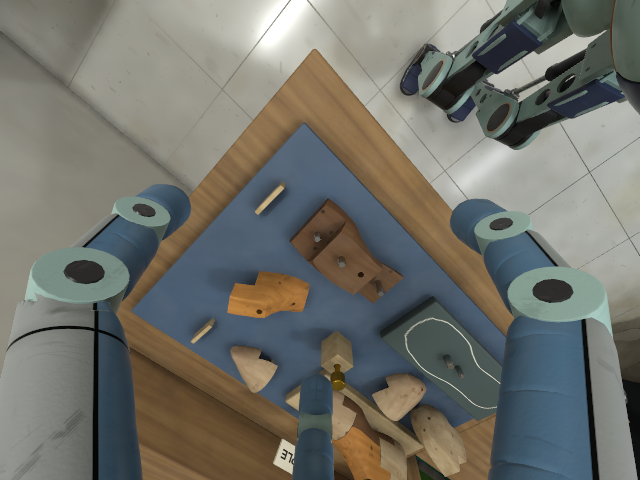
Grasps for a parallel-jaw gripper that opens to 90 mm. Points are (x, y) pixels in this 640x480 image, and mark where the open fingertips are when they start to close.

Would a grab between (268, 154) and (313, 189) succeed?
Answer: No

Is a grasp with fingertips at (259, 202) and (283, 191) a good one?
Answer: No

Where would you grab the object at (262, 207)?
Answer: [[260, 187], [281, 206]]

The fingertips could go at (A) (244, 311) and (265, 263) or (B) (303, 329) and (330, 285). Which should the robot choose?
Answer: A

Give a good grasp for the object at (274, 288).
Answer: [[262, 258], [276, 318]]

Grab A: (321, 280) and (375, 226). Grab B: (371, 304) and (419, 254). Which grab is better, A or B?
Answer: A

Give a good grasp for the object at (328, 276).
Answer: [[324, 278], [374, 234]]

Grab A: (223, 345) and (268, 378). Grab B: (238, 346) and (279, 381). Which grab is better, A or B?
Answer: A

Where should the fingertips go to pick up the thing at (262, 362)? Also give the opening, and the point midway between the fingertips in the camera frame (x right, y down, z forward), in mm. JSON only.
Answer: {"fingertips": [[235, 373], [266, 346]], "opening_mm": 69, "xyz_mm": [-94, 162, 393]}

